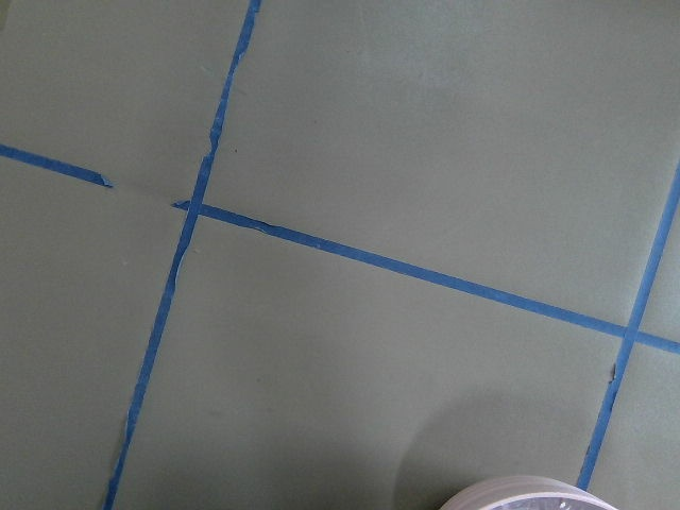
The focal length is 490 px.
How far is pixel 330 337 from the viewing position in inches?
17.22

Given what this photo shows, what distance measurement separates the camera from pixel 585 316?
0.437 meters

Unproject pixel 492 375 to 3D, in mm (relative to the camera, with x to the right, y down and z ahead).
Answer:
(135, 109, 439)

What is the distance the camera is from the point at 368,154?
0.432 m

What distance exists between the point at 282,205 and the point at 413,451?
249mm

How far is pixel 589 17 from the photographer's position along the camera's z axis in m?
0.430

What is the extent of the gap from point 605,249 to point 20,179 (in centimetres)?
52.0

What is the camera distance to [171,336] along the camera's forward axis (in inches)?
17.18

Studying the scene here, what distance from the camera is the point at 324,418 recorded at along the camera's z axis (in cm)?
43.9

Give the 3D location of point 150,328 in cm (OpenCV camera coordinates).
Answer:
(-16.9, 6.7, 43.6)

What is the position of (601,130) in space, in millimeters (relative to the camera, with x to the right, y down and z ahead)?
(230, -109, 432)

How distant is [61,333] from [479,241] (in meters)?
0.380

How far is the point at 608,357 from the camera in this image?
43.8 centimetres

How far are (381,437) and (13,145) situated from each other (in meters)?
0.416

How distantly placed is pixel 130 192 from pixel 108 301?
98 millimetres

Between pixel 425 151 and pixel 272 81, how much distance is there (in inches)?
5.81

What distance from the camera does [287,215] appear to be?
0.434 meters

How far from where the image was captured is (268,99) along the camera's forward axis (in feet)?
1.412
